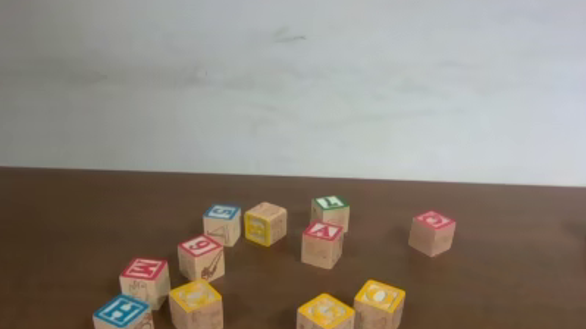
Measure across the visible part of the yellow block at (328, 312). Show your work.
Physical size: about 2.8 cm
Edges: (309, 301), (342, 320)
Apparent size = sqrt((342 - 309)^2 + (320 - 301)^2) = 38 px
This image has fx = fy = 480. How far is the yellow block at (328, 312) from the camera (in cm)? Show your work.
Depth = focal length * physical size / apparent size = 480 * 2.8 / 38 = 35.4 cm
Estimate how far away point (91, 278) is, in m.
0.429
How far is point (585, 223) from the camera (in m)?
0.513
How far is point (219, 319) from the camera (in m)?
0.364
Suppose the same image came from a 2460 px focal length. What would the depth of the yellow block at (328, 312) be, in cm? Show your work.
Depth = focal length * physical size / apparent size = 2460 * 2.8 / 38 = 181.3 cm
